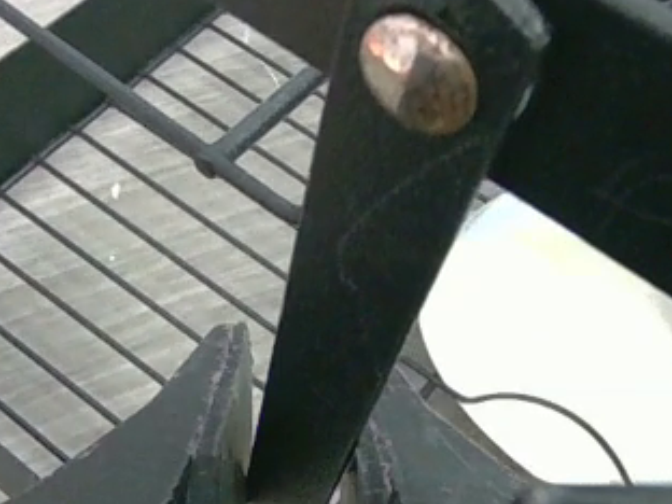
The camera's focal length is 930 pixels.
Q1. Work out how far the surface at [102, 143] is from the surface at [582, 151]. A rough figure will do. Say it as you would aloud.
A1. Twenty-nine centimetres.

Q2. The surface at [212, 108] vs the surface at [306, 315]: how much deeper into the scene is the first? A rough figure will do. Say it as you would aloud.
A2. Twenty-six centimetres.

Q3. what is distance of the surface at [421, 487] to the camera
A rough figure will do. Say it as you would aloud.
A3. Eight centimetres.

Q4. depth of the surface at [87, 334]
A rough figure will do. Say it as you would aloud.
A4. Thirty centimetres.

